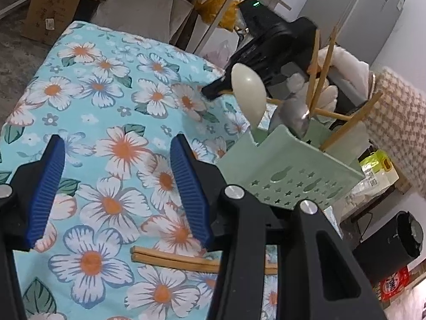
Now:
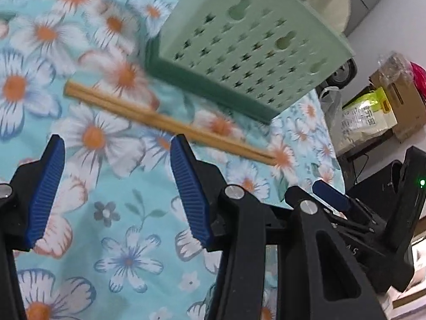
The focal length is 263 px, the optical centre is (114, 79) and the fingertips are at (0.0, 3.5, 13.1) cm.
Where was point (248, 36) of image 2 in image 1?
[283, 188]
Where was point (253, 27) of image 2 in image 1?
[289, 182]
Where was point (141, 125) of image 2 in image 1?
[194, 273]
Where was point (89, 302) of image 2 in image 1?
out of view
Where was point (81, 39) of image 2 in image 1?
[142, 205]
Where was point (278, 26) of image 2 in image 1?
[308, 177]
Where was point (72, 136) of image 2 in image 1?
[145, 296]
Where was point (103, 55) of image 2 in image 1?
[162, 218]
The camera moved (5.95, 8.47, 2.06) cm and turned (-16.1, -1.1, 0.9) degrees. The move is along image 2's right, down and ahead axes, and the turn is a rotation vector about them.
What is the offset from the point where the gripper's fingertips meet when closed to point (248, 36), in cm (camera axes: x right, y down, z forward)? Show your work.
In image 1: (283, 188)
Lens distortion: too large to triangulate
Depth ≈ 20.7 cm
Right of the camera ≈ 11.8 cm
Down from the camera ≈ -3.7 cm
Offset = (right, down, depth) - fingertips = (11.8, -3.7, 20.7) - (0.0, 3.5, 13.1) = (11.8, -7.2, 7.6) cm
Would the fingertips close on that exact spot? no
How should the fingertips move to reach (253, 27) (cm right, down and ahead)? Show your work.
In image 1: (289, 182)
Lens distortion: too large to triangulate
Depth ≈ 19.8 cm
Right of the camera ≈ 11.8 cm
Down from the camera ≈ -4.4 cm
Offset = (right, down, depth) - fingertips = (11.8, -4.4, 19.8) - (0.0, 3.5, 13.1) = (11.8, -7.9, 6.7) cm
Would the fingertips close on that exact spot? no
